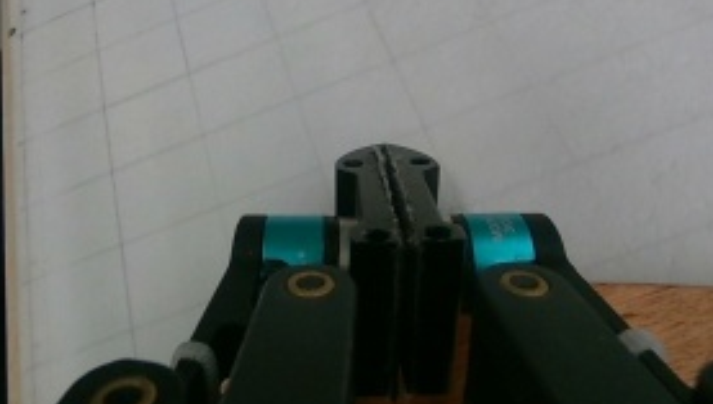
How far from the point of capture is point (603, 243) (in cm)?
10.5

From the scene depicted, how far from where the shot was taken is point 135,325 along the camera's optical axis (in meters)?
0.116

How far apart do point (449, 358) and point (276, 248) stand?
29 mm

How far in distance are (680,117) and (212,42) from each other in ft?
0.354

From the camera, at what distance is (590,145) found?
0.113 meters

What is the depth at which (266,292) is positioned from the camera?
2.59 inches

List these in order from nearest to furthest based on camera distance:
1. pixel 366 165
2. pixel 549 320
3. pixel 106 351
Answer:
pixel 549 320 < pixel 366 165 < pixel 106 351

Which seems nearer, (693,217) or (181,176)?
(693,217)

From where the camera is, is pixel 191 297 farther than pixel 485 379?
Yes

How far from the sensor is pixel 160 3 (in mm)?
151

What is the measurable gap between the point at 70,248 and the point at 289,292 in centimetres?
8.3

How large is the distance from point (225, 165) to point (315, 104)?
25 mm

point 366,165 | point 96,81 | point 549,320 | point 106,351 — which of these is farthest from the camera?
point 96,81

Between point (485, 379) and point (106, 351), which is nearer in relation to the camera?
point (485, 379)

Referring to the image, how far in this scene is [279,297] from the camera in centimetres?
6.5

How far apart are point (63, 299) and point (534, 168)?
0.342 ft

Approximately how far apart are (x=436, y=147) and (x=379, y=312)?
2.04 inches

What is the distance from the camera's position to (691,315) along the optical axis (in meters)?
0.095

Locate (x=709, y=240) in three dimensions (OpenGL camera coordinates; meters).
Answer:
(0.062, -0.007, -0.102)

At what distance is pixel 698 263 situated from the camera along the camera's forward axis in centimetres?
10.1

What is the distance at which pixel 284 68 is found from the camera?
134 mm

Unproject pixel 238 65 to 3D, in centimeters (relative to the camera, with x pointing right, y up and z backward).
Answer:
(-3.0, 3.4, -13.7)

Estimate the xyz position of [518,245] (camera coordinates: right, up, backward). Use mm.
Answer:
(22, -6, -77)
